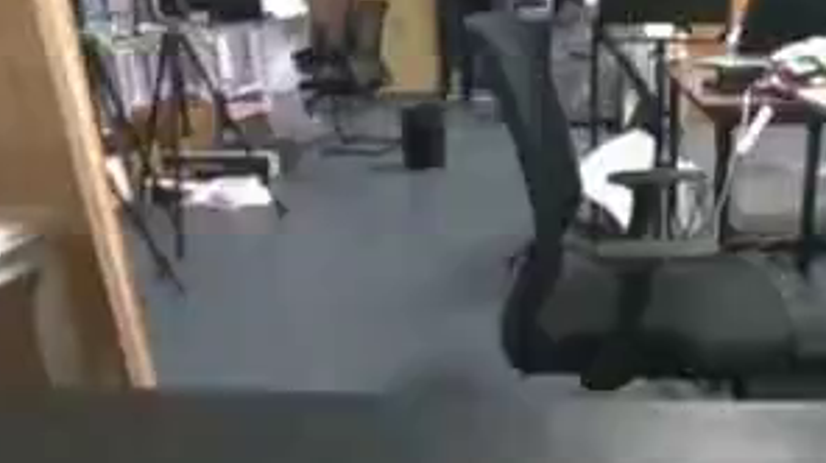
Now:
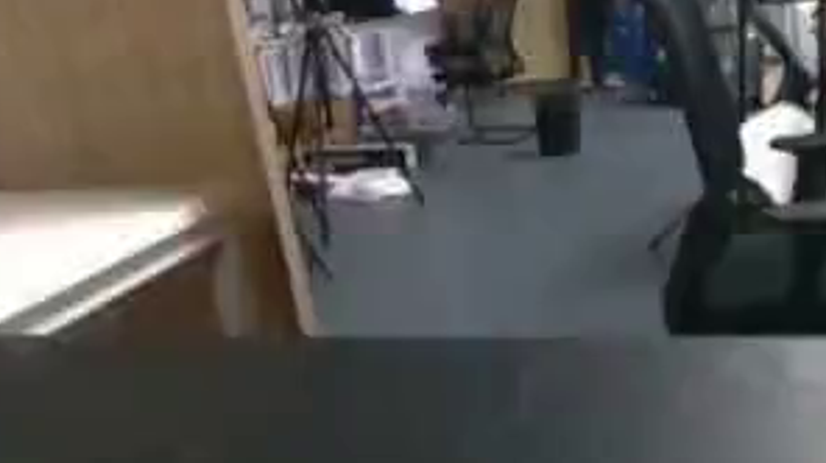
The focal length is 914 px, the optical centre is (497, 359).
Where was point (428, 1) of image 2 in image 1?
[297, 6]
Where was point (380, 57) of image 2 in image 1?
[248, 59]
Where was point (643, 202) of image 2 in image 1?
[501, 220]
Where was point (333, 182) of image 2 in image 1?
[190, 189]
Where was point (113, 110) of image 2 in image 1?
out of view
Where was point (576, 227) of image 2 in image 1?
[434, 243]
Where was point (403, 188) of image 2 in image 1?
[263, 198]
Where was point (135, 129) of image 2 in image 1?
out of view
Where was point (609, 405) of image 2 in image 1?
out of view
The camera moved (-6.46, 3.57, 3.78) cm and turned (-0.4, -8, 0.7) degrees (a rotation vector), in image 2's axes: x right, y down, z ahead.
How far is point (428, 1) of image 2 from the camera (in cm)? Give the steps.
In image 1: (297, 6)
Lens distortion: small
With the camera's turn undone = (297, 6) rotated by (0.4, 8, -0.7) degrees = (423, 8)
Parallax in y = 8 - 1 = 7 px, too small to triangulate
Estimated depth ≈ 592.7 cm
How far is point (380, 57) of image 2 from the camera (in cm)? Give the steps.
In image 1: (248, 59)
Lens distortion: small
With the camera's turn undone = (248, 59) rotated by (0.4, 8, -0.7) degrees = (377, 63)
Parallax in y = 63 - 57 = 6 px, too small to triangulate
Estimated depth ≈ 591.6 cm
